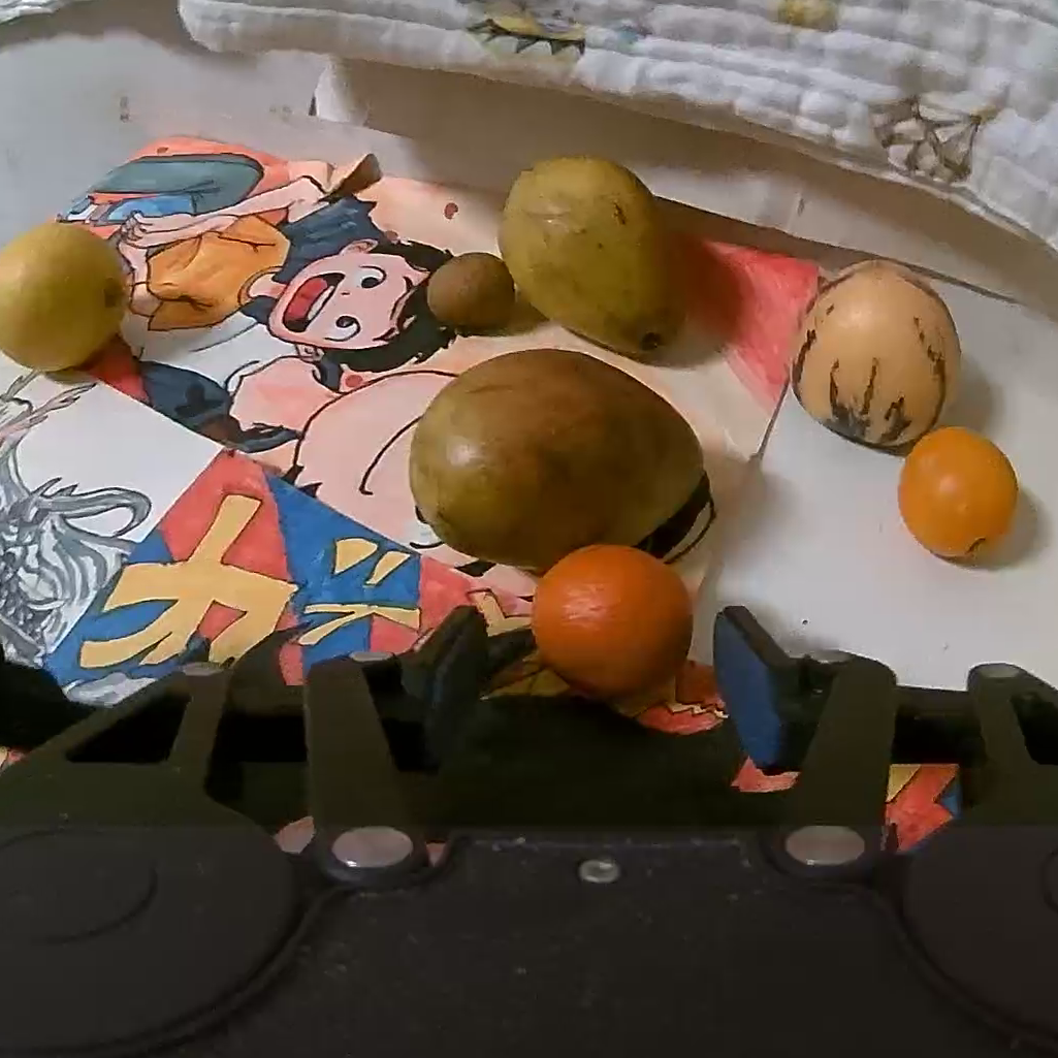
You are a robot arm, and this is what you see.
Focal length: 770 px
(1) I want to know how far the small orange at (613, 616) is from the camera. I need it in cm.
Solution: Approx. 15.0cm
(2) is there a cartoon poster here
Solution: Yes
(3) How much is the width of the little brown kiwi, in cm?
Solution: Approx. 3.1cm
